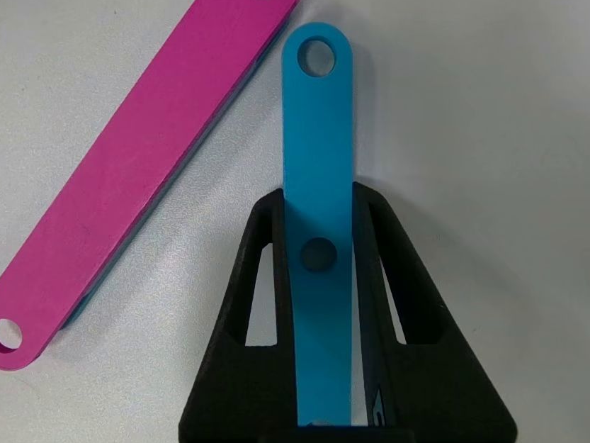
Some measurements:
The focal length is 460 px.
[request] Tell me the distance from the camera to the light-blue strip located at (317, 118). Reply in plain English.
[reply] Roughly 5 in.
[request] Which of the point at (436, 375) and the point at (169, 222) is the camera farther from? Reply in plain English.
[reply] It would be the point at (169, 222).
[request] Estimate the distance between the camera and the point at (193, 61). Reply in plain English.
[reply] 4 in or so.
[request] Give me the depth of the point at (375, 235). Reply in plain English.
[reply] Roughly 5 in.
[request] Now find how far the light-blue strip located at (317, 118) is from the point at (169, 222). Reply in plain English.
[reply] Approximately 2 in.
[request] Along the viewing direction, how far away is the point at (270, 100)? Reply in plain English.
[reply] The point at (270, 100) sits about 5 in away.
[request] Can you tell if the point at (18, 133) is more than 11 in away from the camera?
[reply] No.
